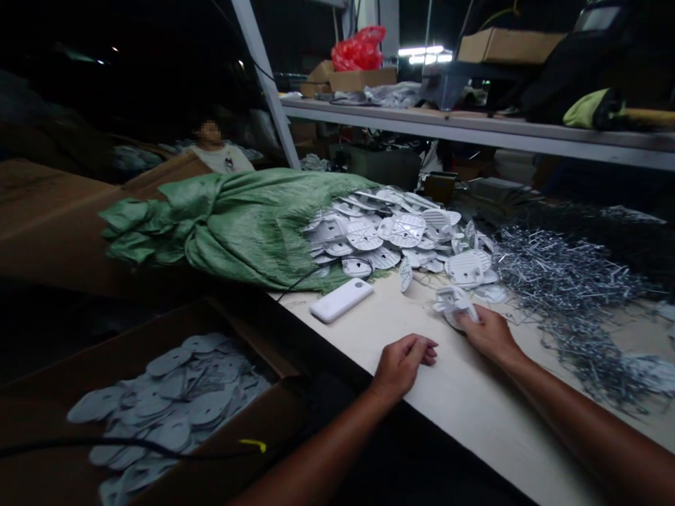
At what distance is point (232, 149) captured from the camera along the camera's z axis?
1.834 metres

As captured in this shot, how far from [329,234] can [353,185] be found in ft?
0.667

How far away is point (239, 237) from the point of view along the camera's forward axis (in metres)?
0.598

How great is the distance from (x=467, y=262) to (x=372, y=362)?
38.2cm

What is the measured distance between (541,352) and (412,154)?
3.221 ft

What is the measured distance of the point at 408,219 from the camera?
603mm

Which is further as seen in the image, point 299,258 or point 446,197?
point 446,197

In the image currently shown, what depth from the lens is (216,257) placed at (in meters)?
0.607

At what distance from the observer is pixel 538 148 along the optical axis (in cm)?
30.1

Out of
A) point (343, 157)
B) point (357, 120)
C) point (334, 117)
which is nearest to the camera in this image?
point (357, 120)

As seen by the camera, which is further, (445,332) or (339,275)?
(339,275)

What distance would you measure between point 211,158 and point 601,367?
7.518ft

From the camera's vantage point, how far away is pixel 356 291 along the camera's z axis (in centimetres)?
54.2

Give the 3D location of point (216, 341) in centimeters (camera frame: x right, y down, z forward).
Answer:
(-50.0, 50.6, 113.4)

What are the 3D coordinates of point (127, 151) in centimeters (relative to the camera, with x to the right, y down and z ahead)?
(-179.9, -120.2, 256.8)

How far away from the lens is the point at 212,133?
169.4cm

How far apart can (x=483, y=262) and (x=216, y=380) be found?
3.553 ft

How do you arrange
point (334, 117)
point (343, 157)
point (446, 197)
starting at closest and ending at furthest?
point (334, 117)
point (343, 157)
point (446, 197)

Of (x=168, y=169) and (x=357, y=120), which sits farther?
(x=168, y=169)

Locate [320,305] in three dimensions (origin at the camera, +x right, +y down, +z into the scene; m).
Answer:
(-0.033, 0.155, 0.522)

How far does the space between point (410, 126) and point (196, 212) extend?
22.98 inches

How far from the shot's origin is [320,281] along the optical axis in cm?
58.9

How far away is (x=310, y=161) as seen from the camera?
103.00 inches
